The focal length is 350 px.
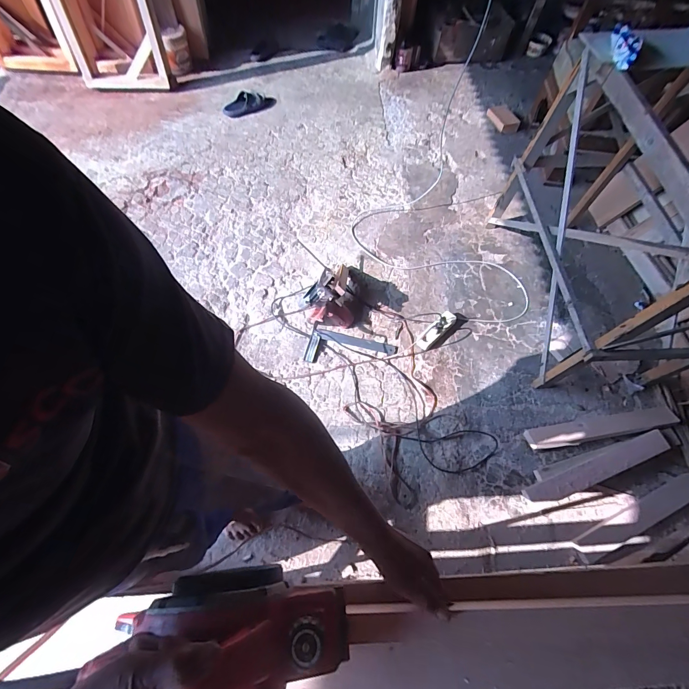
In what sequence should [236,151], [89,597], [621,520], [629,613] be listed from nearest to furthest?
[89,597], [629,613], [621,520], [236,151]

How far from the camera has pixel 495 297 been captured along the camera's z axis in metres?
1.58

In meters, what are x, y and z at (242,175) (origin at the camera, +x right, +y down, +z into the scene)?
(-0.548, -0.904, 1.865)

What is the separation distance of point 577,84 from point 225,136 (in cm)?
168.0

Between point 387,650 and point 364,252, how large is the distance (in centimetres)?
145.5

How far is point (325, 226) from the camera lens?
173.0cm

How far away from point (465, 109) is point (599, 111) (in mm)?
1096

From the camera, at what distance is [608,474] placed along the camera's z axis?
47.88 inches

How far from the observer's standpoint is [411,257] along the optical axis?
1659 mm

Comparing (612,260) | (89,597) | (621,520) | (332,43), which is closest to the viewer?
(89,597)

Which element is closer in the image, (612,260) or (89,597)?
(89,597)

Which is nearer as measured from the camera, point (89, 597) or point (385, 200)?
point (89, 597)

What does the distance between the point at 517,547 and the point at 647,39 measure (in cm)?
158.8

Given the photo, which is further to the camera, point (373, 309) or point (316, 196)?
point (316, 196)

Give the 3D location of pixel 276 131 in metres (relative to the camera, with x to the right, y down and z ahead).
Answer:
(-0.389, -1.215, 1.990)

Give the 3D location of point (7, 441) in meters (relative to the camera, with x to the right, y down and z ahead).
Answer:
(-0.162, 0.047, 0.167)

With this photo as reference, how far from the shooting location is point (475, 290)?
1595 mm

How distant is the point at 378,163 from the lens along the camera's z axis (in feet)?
6.33

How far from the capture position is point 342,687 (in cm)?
46.1

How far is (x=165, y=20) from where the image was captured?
1998mm

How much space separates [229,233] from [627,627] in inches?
70.75

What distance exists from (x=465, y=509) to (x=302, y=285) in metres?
1.11

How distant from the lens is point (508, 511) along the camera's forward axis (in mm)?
1191
